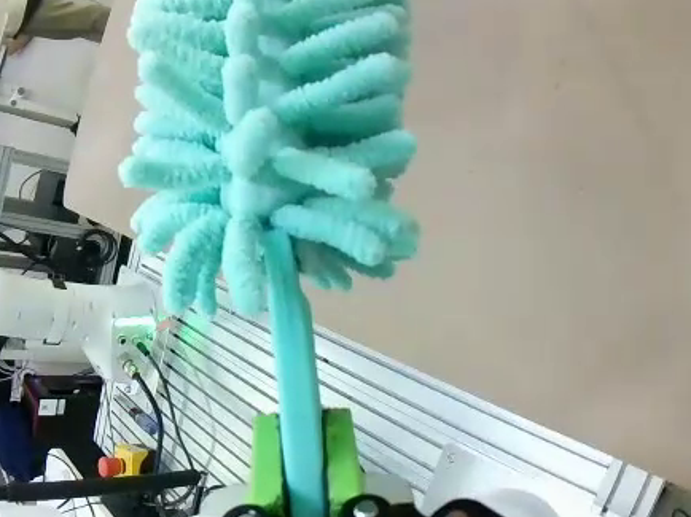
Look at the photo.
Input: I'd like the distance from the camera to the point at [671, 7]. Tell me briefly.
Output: I'd say 37.3 cm.
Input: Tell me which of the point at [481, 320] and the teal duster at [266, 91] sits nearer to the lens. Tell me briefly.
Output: The teal duster at [266, 91], I think.
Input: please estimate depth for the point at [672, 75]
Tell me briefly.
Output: Estimated at 37.3 cm.
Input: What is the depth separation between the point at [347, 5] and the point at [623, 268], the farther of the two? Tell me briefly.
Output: Around 25.4 cm deeper.
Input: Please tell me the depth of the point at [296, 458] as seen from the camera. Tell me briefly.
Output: Its depth is about 12.3 cm.
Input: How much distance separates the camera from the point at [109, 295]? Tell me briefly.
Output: The camera is 98.5 cm from the point at [109, 295].
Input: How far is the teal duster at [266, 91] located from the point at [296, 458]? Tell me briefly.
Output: approx 8.6 cm
